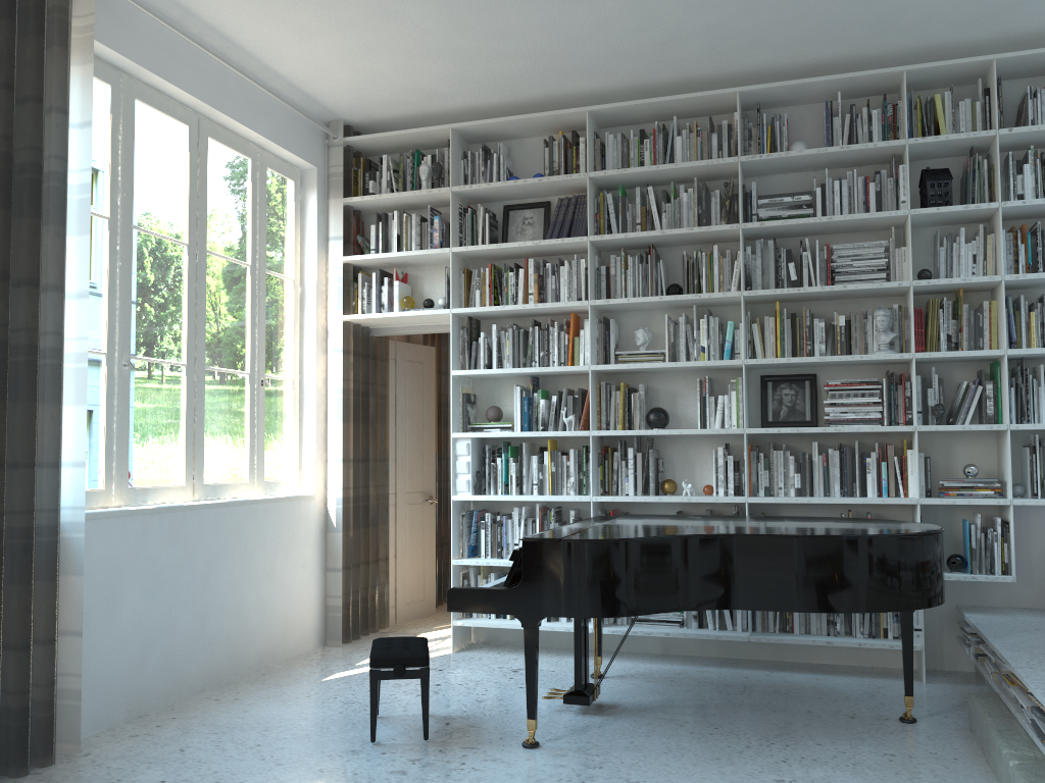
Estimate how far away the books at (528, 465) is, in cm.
536.8
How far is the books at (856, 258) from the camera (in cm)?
487.6
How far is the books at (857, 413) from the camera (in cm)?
484.6
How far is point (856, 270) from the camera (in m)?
4.87
